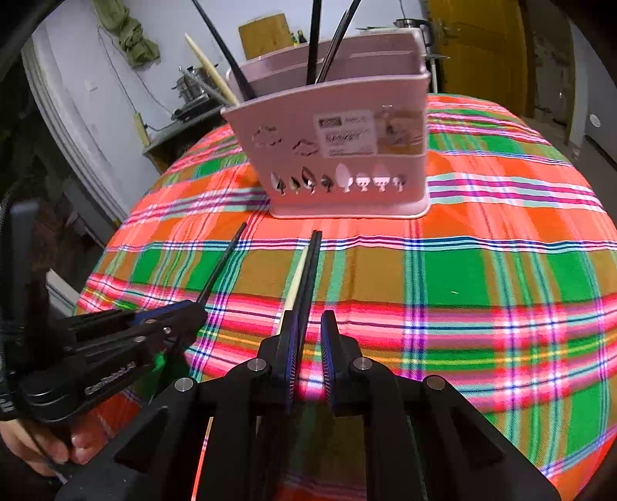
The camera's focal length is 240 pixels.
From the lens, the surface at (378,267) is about 15.5 cm away.
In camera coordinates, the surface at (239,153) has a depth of 33.2 cm.
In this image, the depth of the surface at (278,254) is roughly 18.7 cm.
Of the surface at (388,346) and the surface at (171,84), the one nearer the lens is the surface at (388,346).
